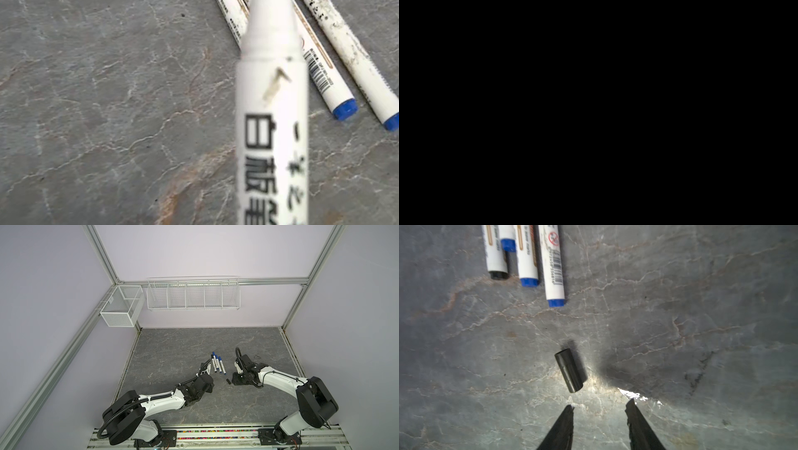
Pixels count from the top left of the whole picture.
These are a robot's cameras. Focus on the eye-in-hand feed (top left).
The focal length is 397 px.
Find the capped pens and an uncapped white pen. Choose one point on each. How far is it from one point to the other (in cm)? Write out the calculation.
Capped pens: pixel (349, 49), depth ≈ 22.6 cm
Uncapped white pen: pixel (273, 159), depth ≈ 6.4 cm
Gap in the image plane ≈ 6.3 cm
Depth gap = 22.6 − 6.4 = 16.2 cm
Straight-line distance = √(gap in the image plane² + depth gap²) = √(6.3² + 16.2²) = 17.4 cm
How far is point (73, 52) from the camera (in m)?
0.21
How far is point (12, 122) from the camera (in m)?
0.19
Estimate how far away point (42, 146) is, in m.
0.19
